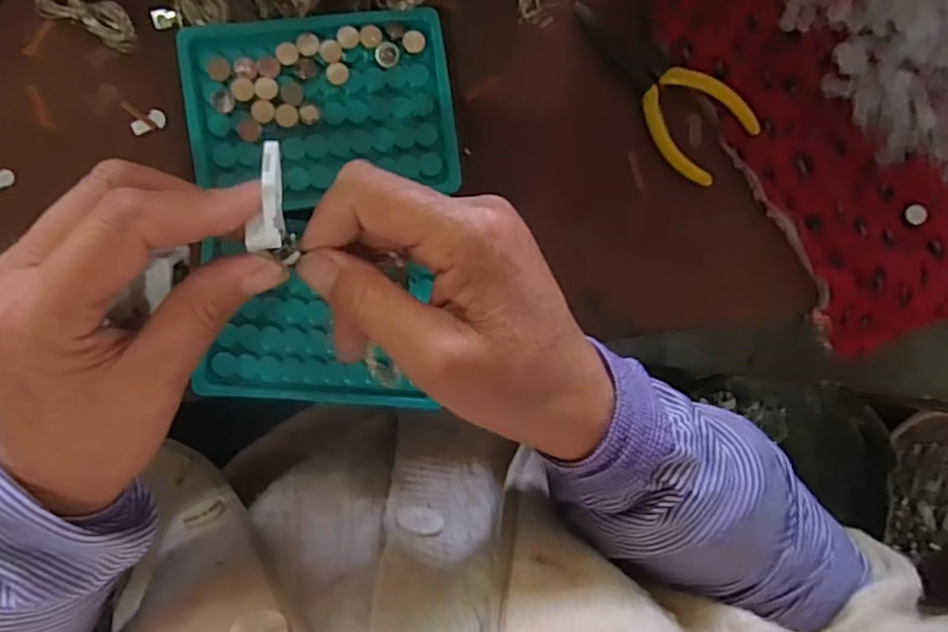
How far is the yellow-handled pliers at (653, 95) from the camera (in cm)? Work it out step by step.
Opposite edges: (576, 2), (712, 185)
Physical size parallel to the image plane ≈ 12.8 cm
Size in pixels = √((712 − 576)² + (185 − 2)²) = 228 px
Focal length ≈ 610 px
Distance = focal length × physical size / size in pixels = 610 × 12.8 / 228 = 34.2 cm
